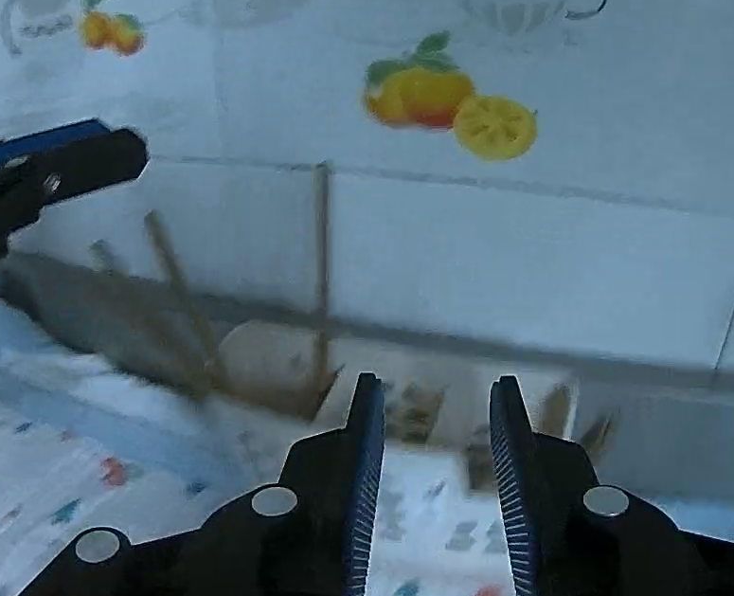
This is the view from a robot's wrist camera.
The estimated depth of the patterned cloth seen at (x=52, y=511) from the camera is 0.39 meters.
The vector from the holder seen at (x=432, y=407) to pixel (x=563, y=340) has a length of 0.10 meters.
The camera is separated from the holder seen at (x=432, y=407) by 0.33 meters.
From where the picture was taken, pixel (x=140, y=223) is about 0.44 meters away.
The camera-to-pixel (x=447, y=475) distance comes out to 0.27 meters.
